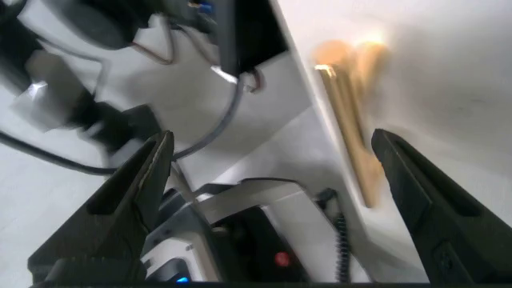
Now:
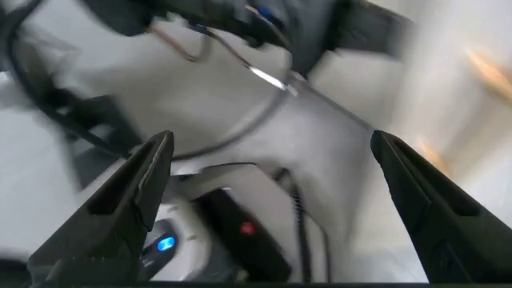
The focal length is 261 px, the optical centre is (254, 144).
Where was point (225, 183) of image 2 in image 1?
[264, 201]
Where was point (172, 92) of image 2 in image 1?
[214, 95]
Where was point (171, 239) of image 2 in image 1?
[182, 280]
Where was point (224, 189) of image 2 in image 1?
[262, 208]
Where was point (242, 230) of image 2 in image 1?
[276, 260]
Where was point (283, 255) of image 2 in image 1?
out of view
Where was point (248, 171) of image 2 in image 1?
[290, 191]
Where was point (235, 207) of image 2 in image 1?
[272, 231]
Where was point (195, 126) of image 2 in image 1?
[246, 126]
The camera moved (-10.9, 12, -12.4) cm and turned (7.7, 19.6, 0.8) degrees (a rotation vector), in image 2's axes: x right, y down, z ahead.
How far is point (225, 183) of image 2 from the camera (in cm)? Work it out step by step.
In image 1: (264, 201)
Lens distortion: small
Corrected for the turn = (264, 201) rotated by (-7.7, -19.6, -0.8) degrees = (172, 244)
Disparity in y = 244 − 183 = 61 px
Pixels from centre = 244 − 144 = 100 px
Depth = (focal length × move down − pixels from centre × move ahead) / disparity = (261 × 12 − 100 × (-12.4)) / 61 = (3132 − (-1240)) / 61 = 4372 / 61 = 71.7 cm
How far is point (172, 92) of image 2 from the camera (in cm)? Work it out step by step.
In image 1: (214, 95)
Lens distortion: small
Corrected for the turn = (214, 95) rotated by (-7.7, -19.6, -0.8) degrees = (114, 129)
Disparity in x = 114 − 172 = -58 px
Pixels from centre = 114 − 254 = -140 px
Depth = (focal length × move right − pixels from centre × move ahead) / disparity = (261 × (-10.9) − (-140) × (-12.4)) / (-58) = (-2844.9 − 1736) / (-58) = -4580.9 / (-58) = 79.0 cm
